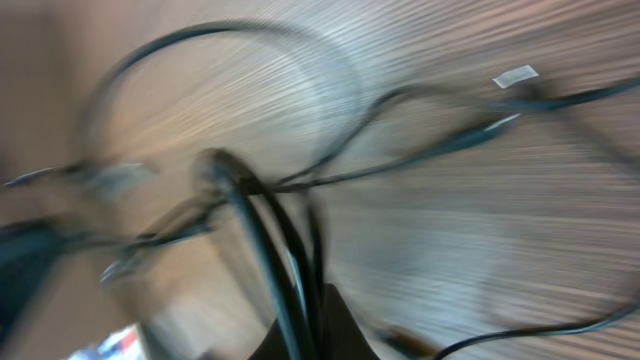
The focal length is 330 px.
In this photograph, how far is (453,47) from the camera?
0.529 ft

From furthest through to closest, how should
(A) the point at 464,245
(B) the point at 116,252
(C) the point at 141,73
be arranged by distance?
(B) the point at 116,252 → (C) the point at 141,73 → (A) the point at 464,245

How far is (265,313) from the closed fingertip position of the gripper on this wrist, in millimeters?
313

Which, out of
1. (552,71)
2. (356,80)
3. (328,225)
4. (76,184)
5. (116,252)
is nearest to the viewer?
(552,71)

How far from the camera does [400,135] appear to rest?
19.4 centimetres

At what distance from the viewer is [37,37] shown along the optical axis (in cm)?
72.6

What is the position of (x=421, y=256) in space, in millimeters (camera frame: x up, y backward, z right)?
(-49, -205, 66)

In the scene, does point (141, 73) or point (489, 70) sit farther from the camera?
point (141, 73)

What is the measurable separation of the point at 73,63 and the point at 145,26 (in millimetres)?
479

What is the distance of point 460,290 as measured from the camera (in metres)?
0.192

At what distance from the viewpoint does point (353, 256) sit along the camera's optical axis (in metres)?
0.249

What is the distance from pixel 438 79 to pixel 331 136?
0.283ft

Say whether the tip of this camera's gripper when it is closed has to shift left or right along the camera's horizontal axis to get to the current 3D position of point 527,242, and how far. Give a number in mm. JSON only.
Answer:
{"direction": "right", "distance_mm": 105}

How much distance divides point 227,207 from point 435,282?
252 millimetres

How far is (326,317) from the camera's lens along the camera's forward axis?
71 mm

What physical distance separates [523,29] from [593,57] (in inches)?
1.13

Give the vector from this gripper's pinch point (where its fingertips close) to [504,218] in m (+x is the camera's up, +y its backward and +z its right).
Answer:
(0.015, -0.070, 0.096)

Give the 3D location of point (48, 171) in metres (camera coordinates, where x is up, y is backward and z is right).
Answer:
(0.017, -0.728, -0.608)

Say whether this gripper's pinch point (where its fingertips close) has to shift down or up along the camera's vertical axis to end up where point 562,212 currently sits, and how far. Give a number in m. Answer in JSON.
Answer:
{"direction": "up", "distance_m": 0.020}

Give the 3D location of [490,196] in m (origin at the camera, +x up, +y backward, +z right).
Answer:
(-0.009, -0.167, 0.090)

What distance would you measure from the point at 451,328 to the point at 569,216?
10.1 centimetres

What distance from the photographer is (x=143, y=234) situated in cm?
67.8

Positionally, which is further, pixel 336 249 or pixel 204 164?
pixel 204 164

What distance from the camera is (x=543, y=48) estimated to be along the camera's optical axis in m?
0.136

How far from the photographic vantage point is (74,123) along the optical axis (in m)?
0.768

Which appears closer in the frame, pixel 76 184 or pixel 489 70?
pixel 489 70

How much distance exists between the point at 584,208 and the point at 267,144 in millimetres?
225
